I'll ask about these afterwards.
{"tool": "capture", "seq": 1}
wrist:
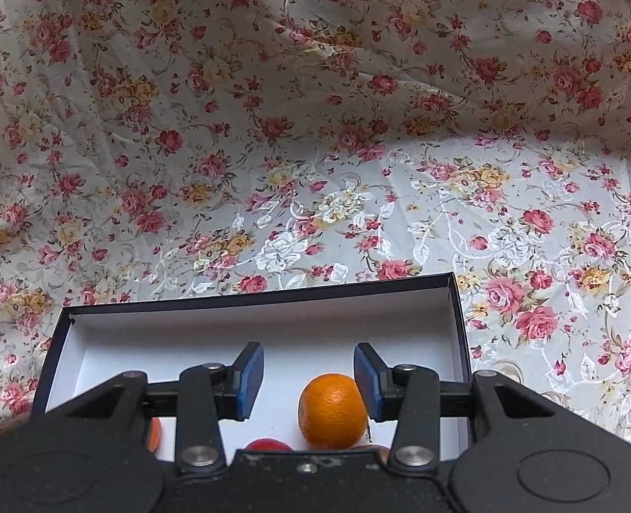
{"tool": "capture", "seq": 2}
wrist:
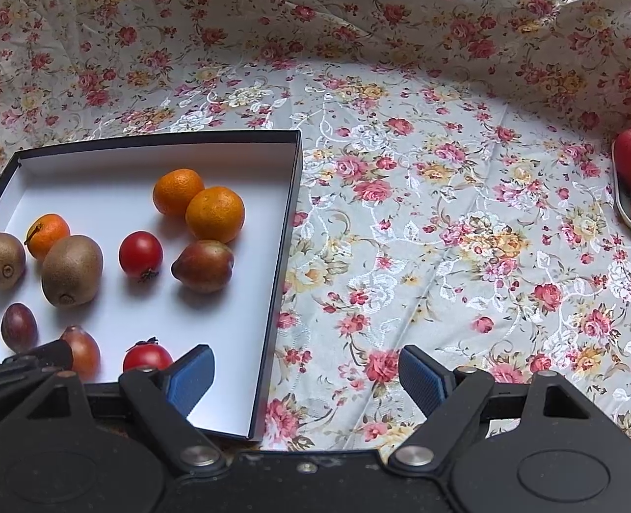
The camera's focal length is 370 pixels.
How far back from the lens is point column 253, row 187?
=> 293 millimetres
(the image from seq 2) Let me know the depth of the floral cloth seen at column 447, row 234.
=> 267 millimetres
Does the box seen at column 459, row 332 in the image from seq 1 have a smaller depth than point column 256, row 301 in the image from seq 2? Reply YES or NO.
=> YES
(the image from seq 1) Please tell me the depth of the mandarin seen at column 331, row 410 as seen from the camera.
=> 172 millimetres
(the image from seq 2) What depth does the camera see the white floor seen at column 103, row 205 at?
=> 295 millimetres
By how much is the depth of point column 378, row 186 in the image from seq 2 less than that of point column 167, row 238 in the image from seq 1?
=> 76 millimetres
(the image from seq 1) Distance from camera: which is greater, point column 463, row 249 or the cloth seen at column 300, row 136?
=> the cloth seen at column 300, row 136
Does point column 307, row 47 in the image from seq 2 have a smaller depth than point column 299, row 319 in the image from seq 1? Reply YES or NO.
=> NO
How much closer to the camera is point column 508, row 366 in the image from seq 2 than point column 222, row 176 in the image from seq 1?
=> 159 millimetres
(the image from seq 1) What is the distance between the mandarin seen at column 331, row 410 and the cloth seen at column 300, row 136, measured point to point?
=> 287 millimetres
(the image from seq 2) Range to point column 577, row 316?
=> 224 millimetres
